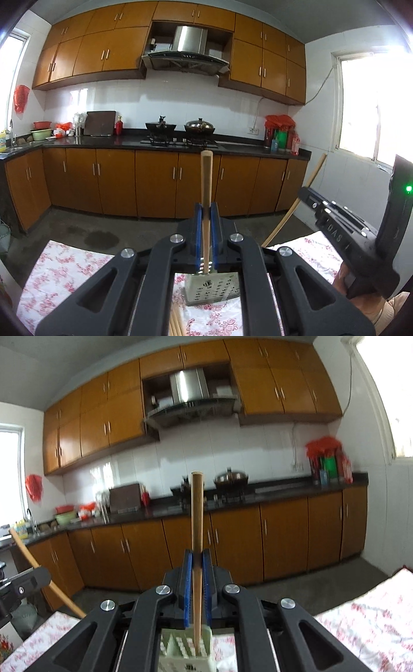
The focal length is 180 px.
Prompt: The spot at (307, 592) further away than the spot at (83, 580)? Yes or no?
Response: No.

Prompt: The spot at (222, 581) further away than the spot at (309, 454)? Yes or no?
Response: No.

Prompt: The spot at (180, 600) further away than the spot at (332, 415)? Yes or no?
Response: No.

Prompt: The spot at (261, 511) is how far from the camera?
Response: Around 125 centimetres.

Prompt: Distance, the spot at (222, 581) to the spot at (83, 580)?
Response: Around 209 centimetres.

